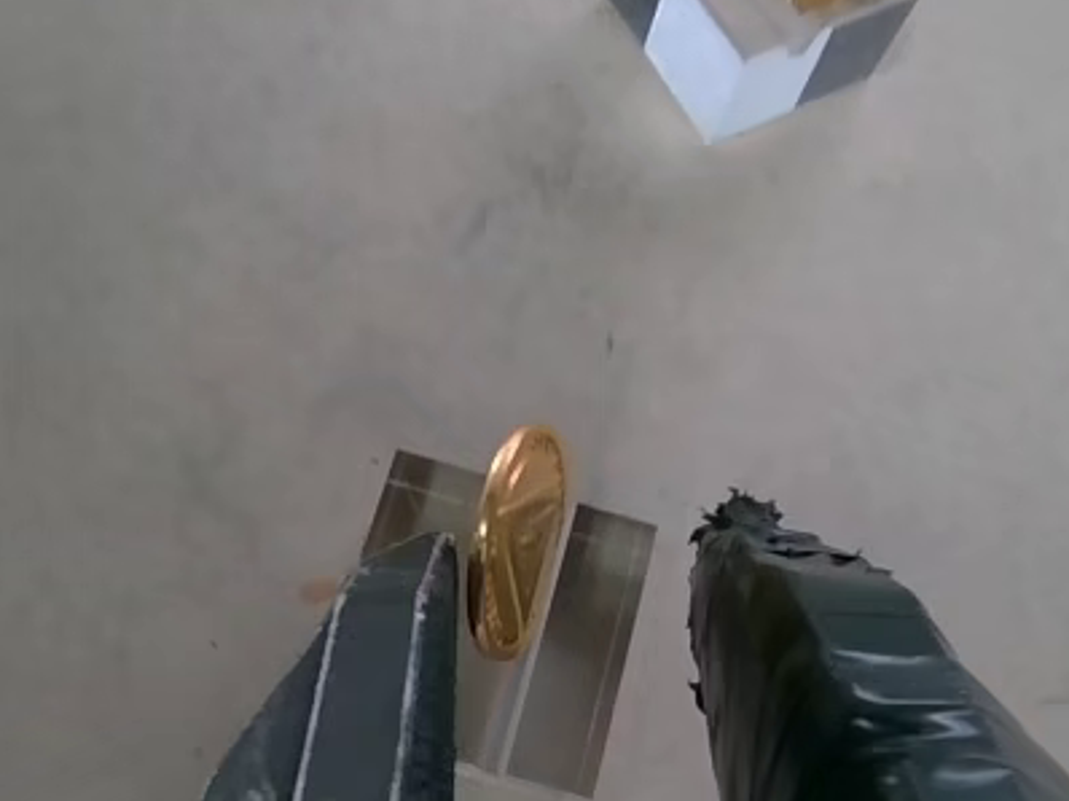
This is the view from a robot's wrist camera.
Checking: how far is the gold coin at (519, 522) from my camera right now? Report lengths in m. From the lens, the gold coin at (519, 522) is about 0.117 meters away.
